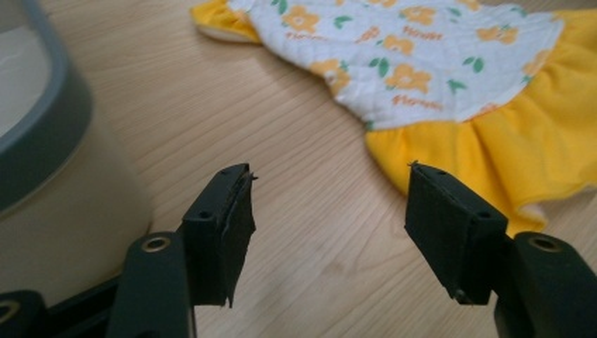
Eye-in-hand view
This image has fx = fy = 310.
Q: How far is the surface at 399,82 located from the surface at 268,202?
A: 0.11 meters
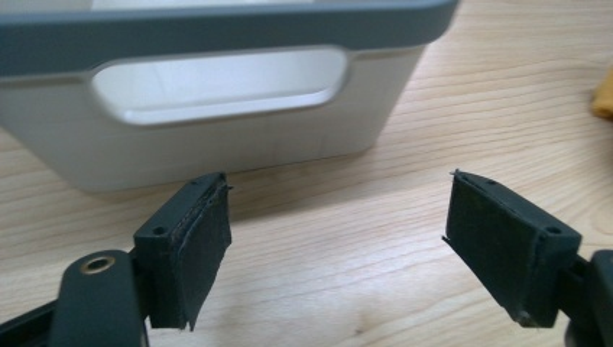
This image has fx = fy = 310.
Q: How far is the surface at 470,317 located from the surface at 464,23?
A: 0.26 meters
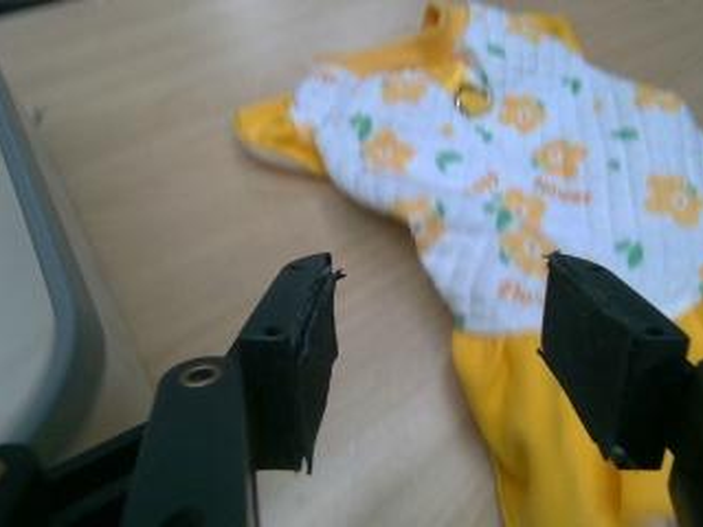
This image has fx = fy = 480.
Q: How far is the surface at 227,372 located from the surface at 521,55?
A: 0.30 meters
